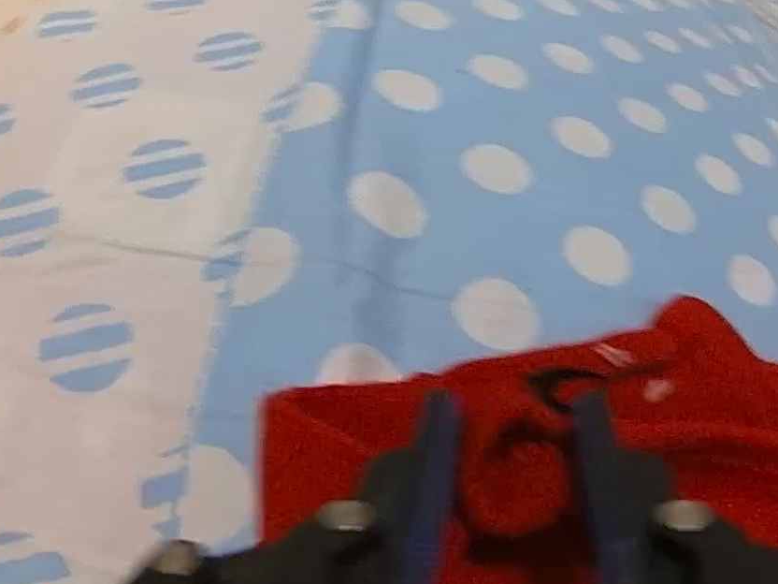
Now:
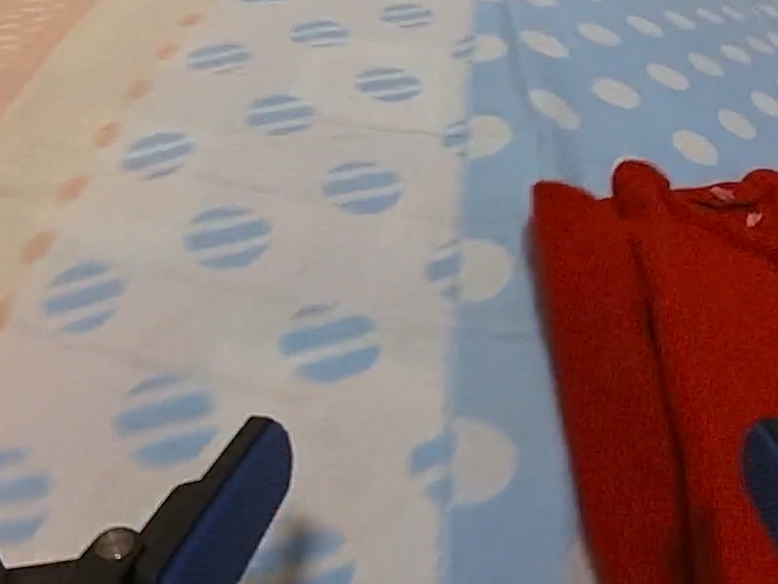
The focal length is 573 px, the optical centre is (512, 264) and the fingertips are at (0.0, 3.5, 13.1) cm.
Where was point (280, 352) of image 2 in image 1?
out of view
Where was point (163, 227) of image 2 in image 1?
out of view
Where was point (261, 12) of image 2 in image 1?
[51, 52]
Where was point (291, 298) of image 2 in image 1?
out of view
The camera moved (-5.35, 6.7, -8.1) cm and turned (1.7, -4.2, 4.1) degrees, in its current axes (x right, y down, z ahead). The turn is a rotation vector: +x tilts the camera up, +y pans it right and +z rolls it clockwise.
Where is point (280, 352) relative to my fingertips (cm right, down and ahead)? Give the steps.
Match in image 1: out of view, so can't triangulate
Depth by eye: about 16.5 cm
Right of the camera: about -7.1 cm
Down from the camera: about 2.7 cm
Offset = (right, down, depth) - fingertips = (-7.1, 2.7, 16.5) - (0.0, 3.5, 13.1) = (-7.1, -0.8, 3.4) cm
Is that point where the fingertips would close? no
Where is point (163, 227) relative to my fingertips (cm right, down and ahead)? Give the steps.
Match in image 1: out of view, so can't triangulate
Depth by eye: about 17.6 cm
Right of the camera: about -12.4 cm
Down from the camera: about -1.3 cm
Offset = (right, down, depth) - fingertips = (-12.4, -1.3, 17.6) - (0.0, 3.5, 13.1) = (-12.4, -4.8, 4.5) cm
Is that point where the fingertips would close? no
